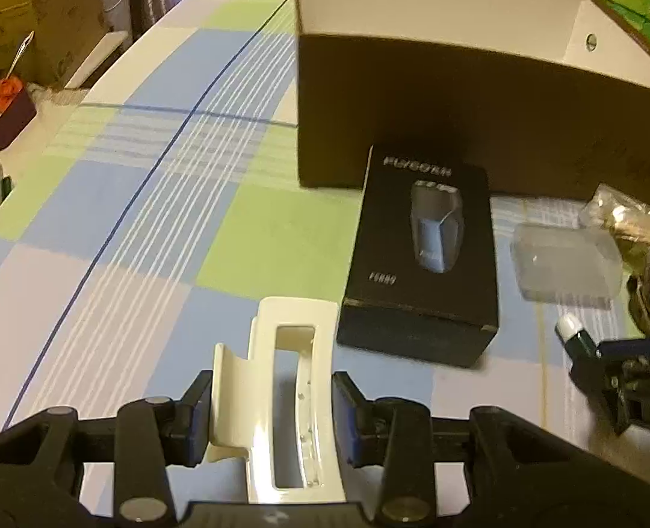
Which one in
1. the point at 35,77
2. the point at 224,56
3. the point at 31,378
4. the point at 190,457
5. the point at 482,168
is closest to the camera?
the point at 190,457

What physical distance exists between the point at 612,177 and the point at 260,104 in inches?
12.29

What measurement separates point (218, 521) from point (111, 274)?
24.0 cm

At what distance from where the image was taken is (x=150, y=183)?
314 millimetres

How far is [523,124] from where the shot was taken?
274 mm

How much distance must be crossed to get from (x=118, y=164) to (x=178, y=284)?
0.446 ft

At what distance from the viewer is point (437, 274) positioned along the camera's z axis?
223mm

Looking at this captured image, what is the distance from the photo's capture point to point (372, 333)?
0.227m

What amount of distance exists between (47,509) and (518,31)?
1.877 ft

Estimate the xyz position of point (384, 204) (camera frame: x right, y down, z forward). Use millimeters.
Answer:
(34, -34, 253)

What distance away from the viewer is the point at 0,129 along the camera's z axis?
73.1cm

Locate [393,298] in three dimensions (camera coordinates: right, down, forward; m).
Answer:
(0.033, 0.016, 0.212)

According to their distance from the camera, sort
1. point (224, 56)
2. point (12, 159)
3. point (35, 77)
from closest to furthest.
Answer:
point (224, 56) < point (12, 159) < point (35, 77)

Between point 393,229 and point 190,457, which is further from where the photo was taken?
point 393,229

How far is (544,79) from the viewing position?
242mm

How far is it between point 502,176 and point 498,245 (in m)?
0.056

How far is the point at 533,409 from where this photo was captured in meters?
0.226

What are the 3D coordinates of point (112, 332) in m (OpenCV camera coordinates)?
(-0.122, 0.039, 0.237)

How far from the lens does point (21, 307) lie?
0.787ft

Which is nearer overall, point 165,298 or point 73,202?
point 165,298

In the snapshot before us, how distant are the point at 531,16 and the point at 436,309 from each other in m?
0.423

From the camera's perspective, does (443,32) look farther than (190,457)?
Yes

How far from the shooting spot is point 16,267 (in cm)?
25.9
